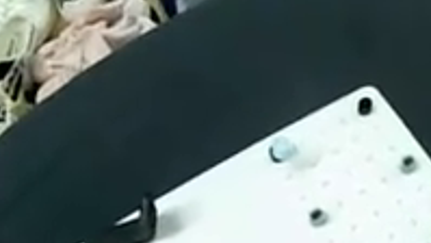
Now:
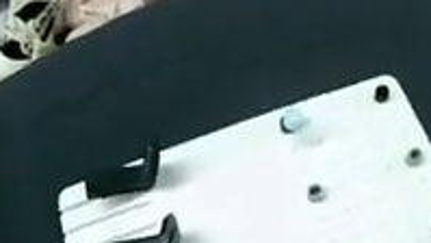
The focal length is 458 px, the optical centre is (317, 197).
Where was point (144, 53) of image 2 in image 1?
[120, 102]
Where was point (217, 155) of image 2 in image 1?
[212, 195]
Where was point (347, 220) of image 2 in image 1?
[353, 238]
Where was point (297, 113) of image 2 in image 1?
[285, 140]
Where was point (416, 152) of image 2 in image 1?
[409, 159]
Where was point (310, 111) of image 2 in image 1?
[297, 136]
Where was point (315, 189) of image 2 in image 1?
[316, 214]
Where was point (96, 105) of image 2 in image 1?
[81, 162]
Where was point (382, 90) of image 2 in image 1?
[364, 102]
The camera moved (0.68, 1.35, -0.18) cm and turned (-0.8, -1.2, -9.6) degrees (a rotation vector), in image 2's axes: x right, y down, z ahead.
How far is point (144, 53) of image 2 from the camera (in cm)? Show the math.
Same point in image 1: (120, 102)
Lens distortion: too large to triangulate
Depth ≈ 39.8 cm
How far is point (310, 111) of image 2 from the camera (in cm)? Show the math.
Same point in image 1: (297, 136)
Lens distortion: small
With the camera's turn undone = (297, 136) rotated by (0.8, 1.2, 9.6) degrees = (318, 128)
Disparity in y = 128 - 111 = 17 px
Pixels from centre = 128 - 197 = -69 px
Depth = (focal length * move down - pixels from centre * move ahead) / disparity = (458 * 1.35 - (-69) * (-0.18)) / 17 = (618.3 - 12.42) / 17 = 605.88 / 17 = 35.6 cm
